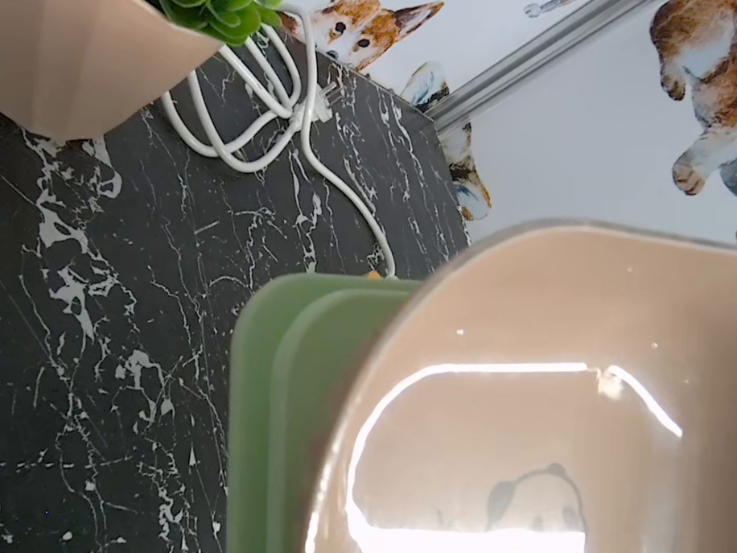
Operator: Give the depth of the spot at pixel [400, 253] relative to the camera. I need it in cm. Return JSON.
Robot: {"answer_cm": 61.1}
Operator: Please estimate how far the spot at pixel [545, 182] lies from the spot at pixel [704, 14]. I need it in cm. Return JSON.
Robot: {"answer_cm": 23.5}
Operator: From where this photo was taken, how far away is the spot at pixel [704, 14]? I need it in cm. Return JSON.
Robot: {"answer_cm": 72.4}
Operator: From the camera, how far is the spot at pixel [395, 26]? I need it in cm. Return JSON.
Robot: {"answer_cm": 68.4}
